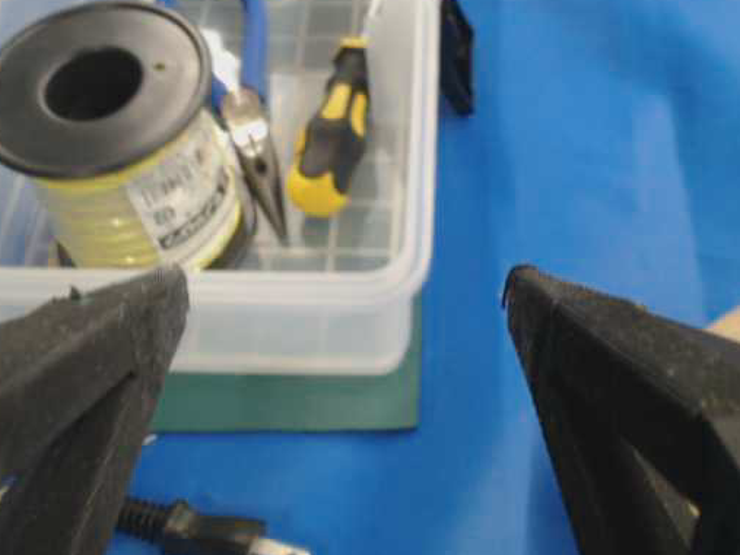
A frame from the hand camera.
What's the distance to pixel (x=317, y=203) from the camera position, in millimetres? It's roughly 374 millimetres from the lens.
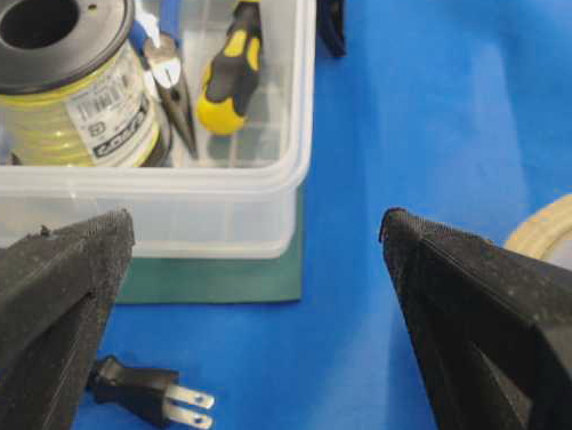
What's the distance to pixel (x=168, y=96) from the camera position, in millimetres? It's roughly 384 millimetres from the lens.
